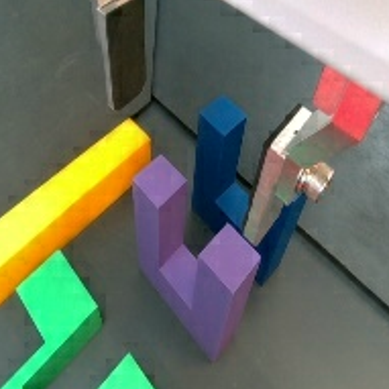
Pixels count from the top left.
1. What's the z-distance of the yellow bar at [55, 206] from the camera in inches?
11.7 inches
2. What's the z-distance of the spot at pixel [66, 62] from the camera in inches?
14.3 inches
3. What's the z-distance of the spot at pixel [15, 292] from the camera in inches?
11.4 inches
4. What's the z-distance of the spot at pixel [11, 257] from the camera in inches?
10.6 inches
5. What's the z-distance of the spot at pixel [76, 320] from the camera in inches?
10.0 inches
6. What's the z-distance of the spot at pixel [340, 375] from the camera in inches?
11.1 inches
